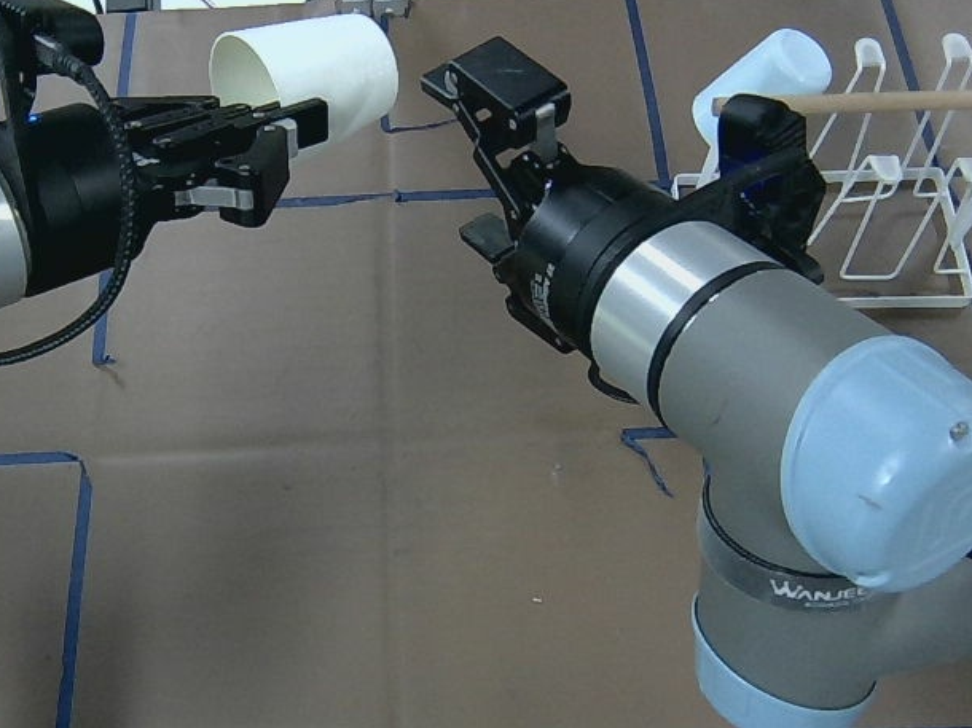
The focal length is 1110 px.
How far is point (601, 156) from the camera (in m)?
0.99
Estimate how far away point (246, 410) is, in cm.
90.4
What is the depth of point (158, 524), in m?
0.87
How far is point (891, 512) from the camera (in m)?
0.35
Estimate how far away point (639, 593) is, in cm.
82.4
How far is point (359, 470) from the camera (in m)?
0.88
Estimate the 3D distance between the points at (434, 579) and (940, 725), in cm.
36.7
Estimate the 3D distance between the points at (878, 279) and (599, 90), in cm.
30.1
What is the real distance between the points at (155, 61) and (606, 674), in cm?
70.5
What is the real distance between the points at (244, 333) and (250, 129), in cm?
40.2
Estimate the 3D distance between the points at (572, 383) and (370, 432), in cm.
16.9
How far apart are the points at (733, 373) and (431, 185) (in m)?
0.64
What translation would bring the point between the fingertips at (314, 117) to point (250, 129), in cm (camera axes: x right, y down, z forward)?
-2.9, 2.0, -4.4
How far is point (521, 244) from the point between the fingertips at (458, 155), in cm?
12.6
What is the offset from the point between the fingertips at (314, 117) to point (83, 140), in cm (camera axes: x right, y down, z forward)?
-9.4, 4.4, -10.9
